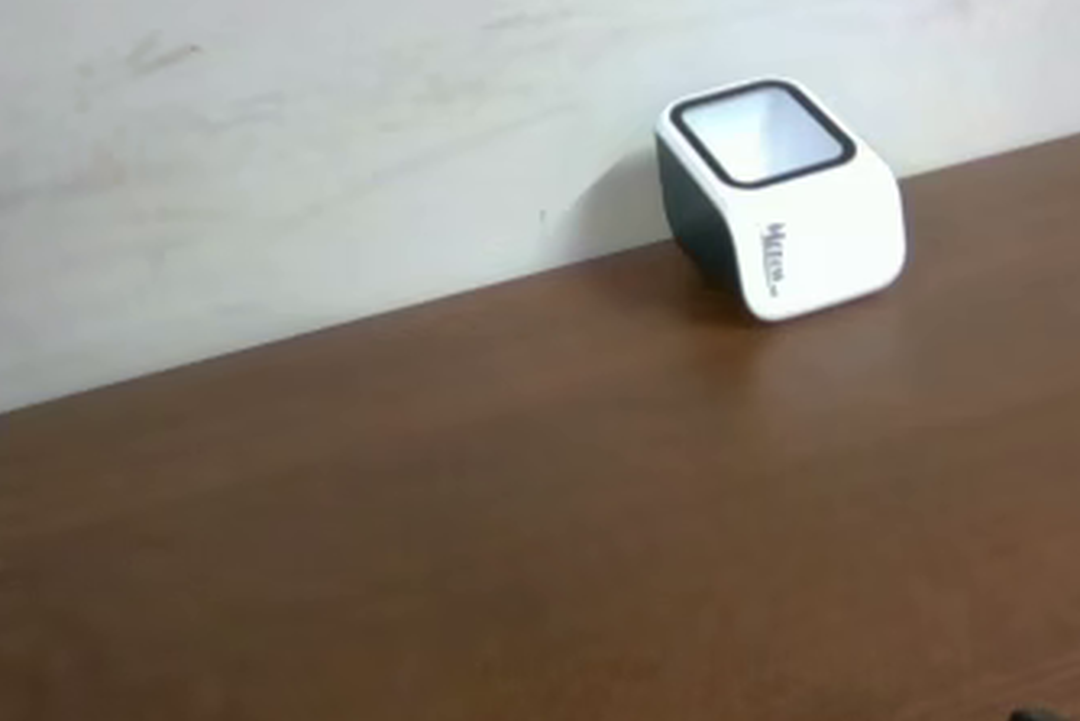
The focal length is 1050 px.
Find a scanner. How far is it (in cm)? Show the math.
Position in the image: (784, 198)
Edge pixels: (671, 227), (886, 166)
Span in the image = √((886 - 671)² + (227 - 166)²) = 223 px
Real span ≈ 11.5 cm
Distance from the camera = focal length · real span / span in the image = 1050 · 11.5 / 223 = 54.1 cm
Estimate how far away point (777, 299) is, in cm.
51.9
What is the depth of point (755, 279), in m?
0.514
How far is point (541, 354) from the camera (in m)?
0.551
